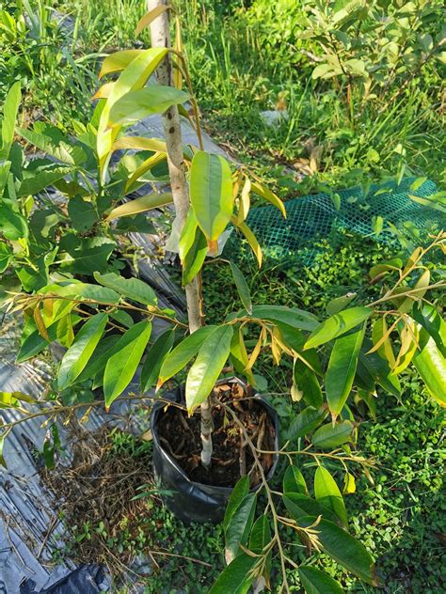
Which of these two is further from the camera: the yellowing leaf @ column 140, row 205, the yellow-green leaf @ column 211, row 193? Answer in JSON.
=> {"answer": "yellowing leaf"}
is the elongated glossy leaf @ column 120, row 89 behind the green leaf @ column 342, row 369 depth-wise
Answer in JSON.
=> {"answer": false}
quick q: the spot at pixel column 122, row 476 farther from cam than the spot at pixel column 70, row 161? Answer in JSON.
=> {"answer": true}
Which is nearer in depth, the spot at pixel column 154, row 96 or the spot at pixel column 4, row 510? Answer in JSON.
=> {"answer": "spot at pixel column 154, row 96"}
